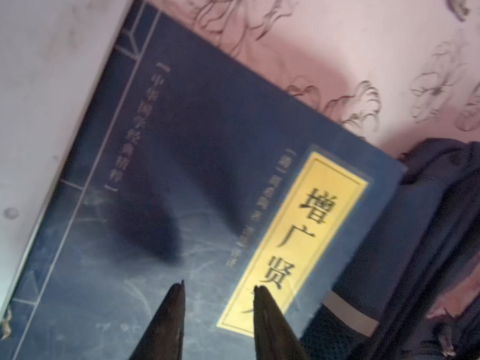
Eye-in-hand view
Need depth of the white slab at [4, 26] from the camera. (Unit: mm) 74mm
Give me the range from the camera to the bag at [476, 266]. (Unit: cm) 18.4cm
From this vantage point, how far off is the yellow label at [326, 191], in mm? 107mm
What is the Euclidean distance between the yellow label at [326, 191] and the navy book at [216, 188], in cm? 5.0cm
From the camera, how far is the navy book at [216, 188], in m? 0.099m
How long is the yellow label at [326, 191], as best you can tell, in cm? 9.0cm
